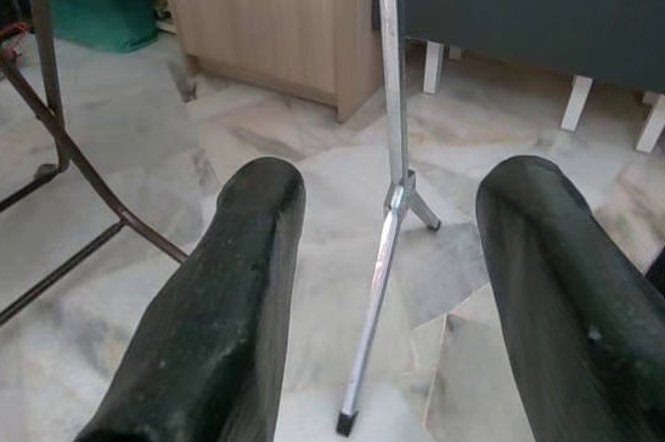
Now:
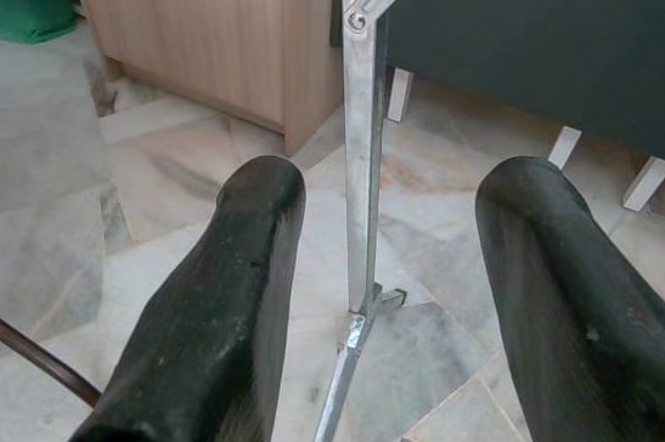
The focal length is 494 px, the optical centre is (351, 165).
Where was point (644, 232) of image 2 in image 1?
[655, 167]
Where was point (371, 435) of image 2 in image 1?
[423, 311]
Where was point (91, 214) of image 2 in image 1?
[188, 169]
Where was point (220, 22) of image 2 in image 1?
[284, 12]
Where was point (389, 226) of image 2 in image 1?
[430, 170]
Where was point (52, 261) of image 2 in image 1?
[162, 201]
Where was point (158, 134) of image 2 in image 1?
[234, 111]
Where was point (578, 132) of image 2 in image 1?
[589, 82]
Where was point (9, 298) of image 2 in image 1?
hidden
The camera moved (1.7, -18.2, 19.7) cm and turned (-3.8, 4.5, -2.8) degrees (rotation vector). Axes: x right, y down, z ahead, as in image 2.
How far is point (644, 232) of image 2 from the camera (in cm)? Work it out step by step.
Match in image 1: (655, 167)
Lens distortion: small
Without the rotation = (655, 167) rotated by (3.8, -4.5, 2.8) degrees = (604, 148)
Parallax in y = 148 - 232 = -84 px
Pixels from centre = 148 - 165 = -17 px
Depth = (focal length × move down - pixels from centre × move ahead) / parallax = (494 × (-18.2) - (-17) × 19.7) / (-84) = (-8990.8 - (-334.9)) / (-84) = -8655.9 / (-84) = 103.0 cm
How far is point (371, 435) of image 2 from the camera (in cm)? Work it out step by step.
Match in image 1: (423, 311)
Lens distortion: small
Without the rotation = (423, 311) rotated by (3.8, -4.5, 2.8) degrees = (377, 277)
Parallax in y = 277 - 435 = -158 px
Pixels from centre = 277 - 165 = 112 px
Depth = (focal length × move down - pixels from centre × move ahead) / parallax = (494 × (-18.2) - 112 × 19.7) / (-158) = (-8990.8 - 2206.4) / (-158) = -11197.2 / (-158) = 70.9 cm
